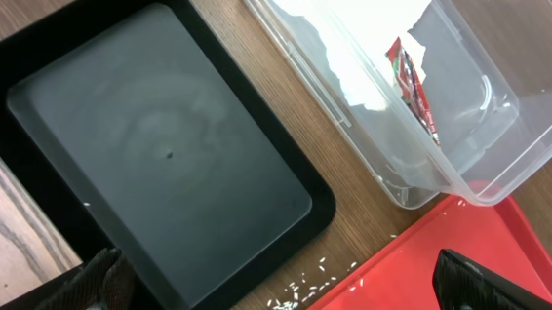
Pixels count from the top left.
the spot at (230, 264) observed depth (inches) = 11.5
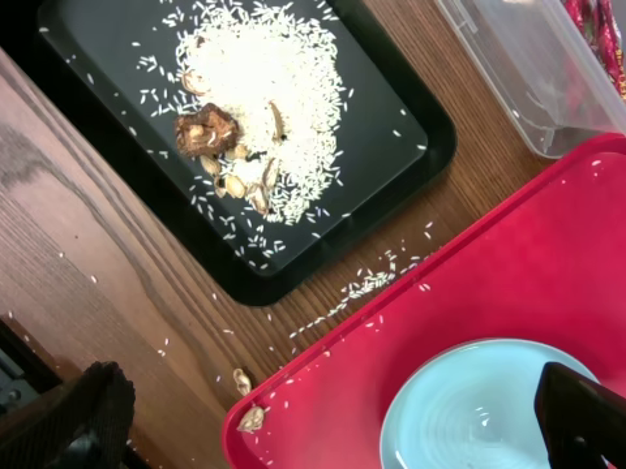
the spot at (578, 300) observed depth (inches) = 12.5
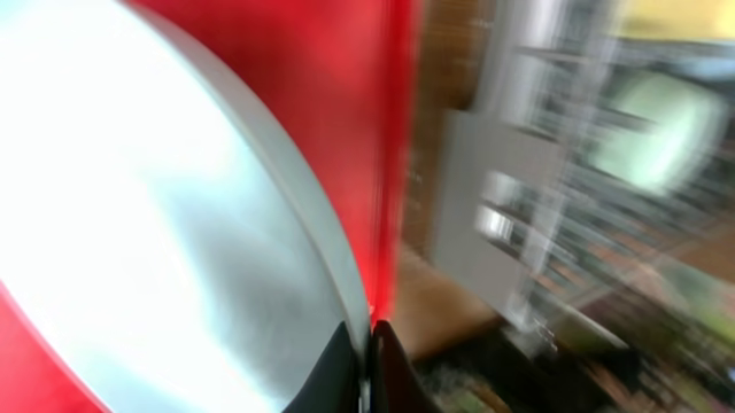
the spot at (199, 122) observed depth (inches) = 4.0
